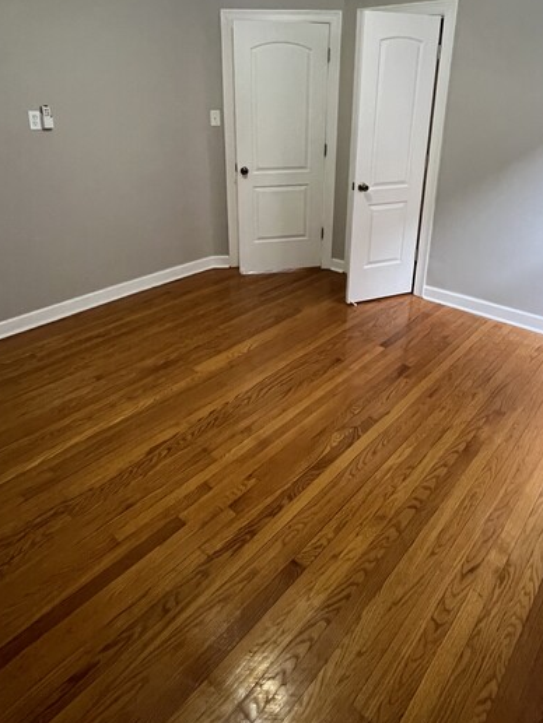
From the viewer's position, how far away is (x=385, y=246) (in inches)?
135

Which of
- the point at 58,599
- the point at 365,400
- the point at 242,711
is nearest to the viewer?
the point at 242,711

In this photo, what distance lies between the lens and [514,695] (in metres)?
1.46

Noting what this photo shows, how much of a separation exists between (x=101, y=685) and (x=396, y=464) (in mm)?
1277

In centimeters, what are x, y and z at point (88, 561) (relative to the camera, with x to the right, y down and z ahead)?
(-62, 65, 180)

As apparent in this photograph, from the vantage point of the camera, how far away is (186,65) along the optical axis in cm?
329

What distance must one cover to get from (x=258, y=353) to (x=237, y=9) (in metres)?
2.63

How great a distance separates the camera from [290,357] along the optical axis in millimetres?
2897

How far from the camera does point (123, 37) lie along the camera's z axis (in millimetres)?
2907

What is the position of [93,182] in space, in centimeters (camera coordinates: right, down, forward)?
(-124, -127, 316)

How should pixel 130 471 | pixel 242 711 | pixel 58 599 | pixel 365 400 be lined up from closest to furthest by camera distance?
pixel 242 711
pixel 58 599
pixel 130 471
pixel 365 400

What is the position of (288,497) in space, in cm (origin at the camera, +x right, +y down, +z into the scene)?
(7, 50, 202)

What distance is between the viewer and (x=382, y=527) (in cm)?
190

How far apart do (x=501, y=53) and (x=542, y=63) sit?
255 mm

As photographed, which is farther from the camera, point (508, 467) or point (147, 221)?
point (147, 221)

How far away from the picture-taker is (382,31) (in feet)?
8.68

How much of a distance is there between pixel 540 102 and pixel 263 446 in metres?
2.57

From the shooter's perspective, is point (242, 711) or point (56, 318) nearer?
point (242, 711)

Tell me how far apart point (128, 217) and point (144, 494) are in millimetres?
2233

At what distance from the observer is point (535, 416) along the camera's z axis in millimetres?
2438

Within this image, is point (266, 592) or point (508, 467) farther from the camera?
point (508, 467)

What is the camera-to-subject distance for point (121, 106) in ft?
10.1

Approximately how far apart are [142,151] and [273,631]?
308cm
